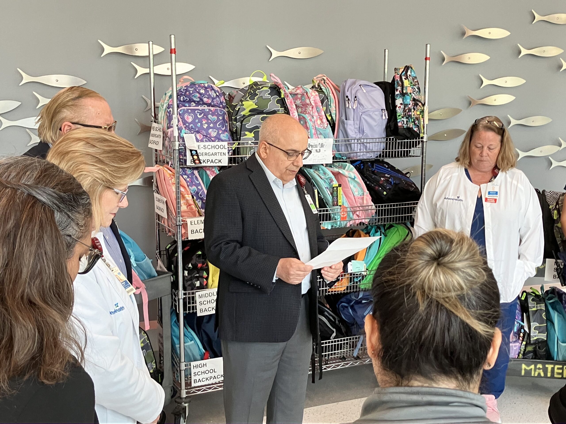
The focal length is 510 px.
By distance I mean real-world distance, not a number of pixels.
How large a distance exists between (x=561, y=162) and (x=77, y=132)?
431 centimetres

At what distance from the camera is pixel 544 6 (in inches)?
174

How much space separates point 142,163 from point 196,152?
4.23 ft

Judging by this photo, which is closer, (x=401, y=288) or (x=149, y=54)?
(x=401, y=288)

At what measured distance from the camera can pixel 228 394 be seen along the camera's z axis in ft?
7.70

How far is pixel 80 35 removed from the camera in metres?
3.43

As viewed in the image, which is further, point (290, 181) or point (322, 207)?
point (322, 207)

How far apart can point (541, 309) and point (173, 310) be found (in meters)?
2.43

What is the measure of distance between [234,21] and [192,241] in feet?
5.51

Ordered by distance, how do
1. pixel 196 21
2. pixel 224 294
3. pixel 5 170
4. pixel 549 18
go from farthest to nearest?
pixel 549 18 → pixel 196 21 → pixel 224 294 → pixel 5 170

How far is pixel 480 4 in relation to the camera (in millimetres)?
4281

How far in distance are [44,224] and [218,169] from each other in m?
2.36

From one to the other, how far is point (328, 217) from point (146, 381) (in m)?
1.91

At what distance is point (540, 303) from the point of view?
11.3 ft

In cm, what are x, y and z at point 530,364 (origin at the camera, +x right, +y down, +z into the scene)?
(162, 100, 335)

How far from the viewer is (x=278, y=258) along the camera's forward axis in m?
2.18

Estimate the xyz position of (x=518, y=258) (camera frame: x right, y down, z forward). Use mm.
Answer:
(1408, 279, 3051)

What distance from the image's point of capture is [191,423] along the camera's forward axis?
309 centimetres

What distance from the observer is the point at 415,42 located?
4.20 meters

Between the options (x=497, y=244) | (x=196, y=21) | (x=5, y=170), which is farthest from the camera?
(x=196, y=21)

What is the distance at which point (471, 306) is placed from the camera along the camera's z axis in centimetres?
104

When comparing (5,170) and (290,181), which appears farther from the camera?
(290,181)

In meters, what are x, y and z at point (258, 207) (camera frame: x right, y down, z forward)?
(-0.11, -0.02, 2.26)
